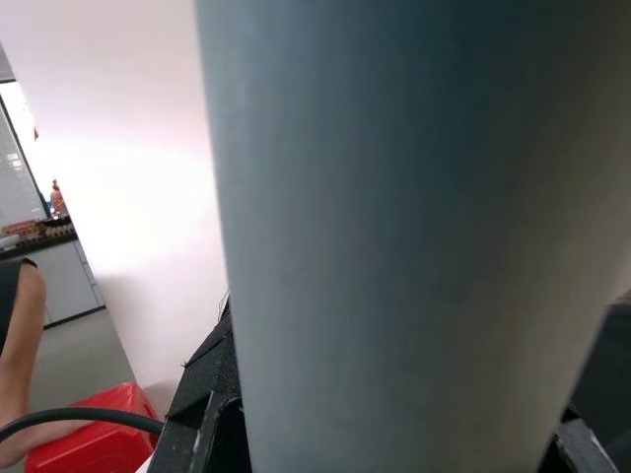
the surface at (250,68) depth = 49 mm
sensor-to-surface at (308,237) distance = 52 mm
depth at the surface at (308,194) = 50 mm
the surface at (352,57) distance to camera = 45 mm
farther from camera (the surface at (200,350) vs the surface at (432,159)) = The surface at (200,350)
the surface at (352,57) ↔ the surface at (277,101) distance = 10 mm
